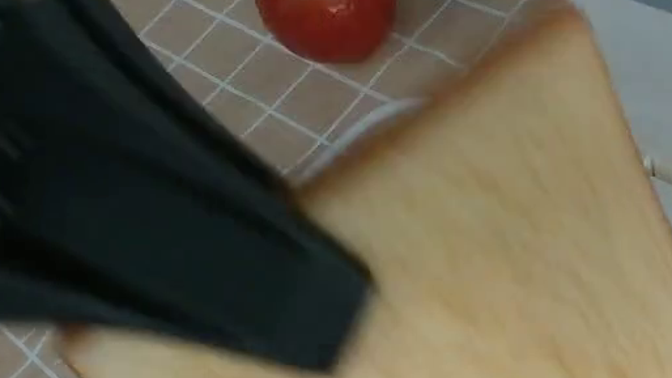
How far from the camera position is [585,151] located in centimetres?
20.6

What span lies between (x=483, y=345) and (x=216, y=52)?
0.589 metres

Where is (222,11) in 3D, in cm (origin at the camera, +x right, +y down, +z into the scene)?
(-7.4, -11.7, 80.9)

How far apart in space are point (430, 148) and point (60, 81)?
0.063 m

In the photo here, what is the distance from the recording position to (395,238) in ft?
0.696

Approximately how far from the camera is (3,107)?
199mm

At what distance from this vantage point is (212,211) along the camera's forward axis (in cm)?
20.7

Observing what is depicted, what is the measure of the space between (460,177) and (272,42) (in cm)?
56.9

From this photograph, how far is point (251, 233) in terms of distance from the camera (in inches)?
8.17

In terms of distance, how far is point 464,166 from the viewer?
0.209m

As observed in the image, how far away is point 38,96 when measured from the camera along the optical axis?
0.201 m

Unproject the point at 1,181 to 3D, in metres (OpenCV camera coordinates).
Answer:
(-0.054, -0.001, 0.200)

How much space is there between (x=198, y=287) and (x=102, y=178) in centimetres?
2.4

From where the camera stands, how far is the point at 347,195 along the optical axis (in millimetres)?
213

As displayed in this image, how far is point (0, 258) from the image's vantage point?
0.662 ft

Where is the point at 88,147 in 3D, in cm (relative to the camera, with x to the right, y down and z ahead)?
(-4.1, -0.7, 20.2)
